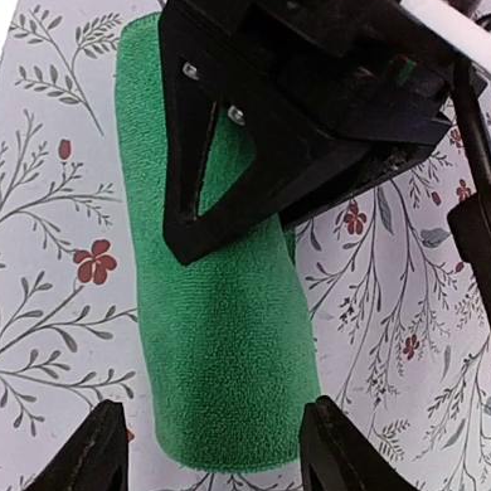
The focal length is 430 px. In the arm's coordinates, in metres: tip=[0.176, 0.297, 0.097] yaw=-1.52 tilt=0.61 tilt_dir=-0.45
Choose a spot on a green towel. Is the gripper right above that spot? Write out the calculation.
Green towel: pixel (224, 320)
Where the gripper would land: (177, 373)
Offset right in the picture ≈ 0.014 m
Offset up in the picture ≈ 0.017 m
Picture right, in the arm's axes = (cos(yaw), sin(yaw)) = (cos(-1.52), sin(-1.52)) = (0.051, -0.999)
Picture up, in the arm's axes = (-sin(yaw), cos(yaw)) = (0.999, 0.051)
Move = offset right × picture right + offset up × picture up = 0.014 × (0.051, -0.999) + 0.017 × (0.999, 0.051) = (0.018, -0.013) m
Goal = tip + move = (0.176, 0.297) + (0.018, -0.013) = (0.194, 0.284) m
Length of the move = √(0.018² + (-0.013)²) = 0.022 m
Lined up (within 0.02 m)? 0.022 ≥ 0.02, so no
